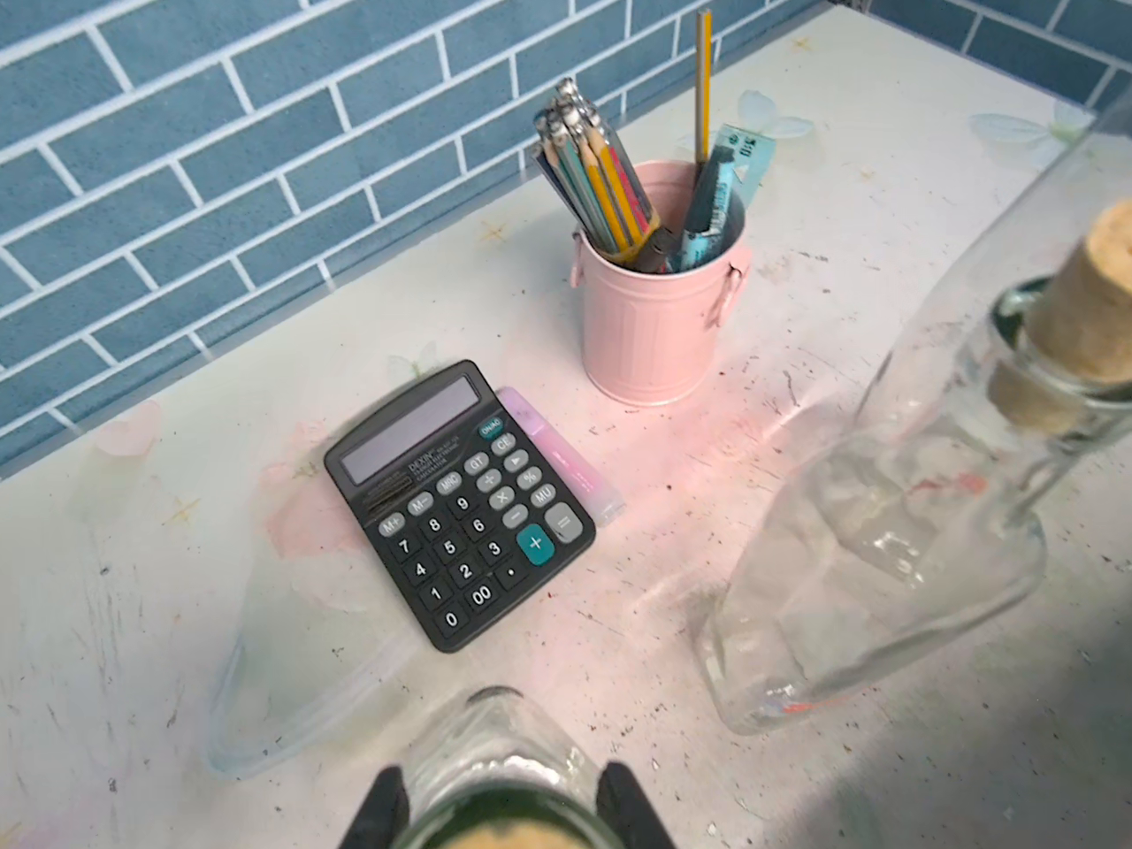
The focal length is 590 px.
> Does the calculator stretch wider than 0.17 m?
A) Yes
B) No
B
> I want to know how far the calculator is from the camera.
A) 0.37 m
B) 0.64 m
A
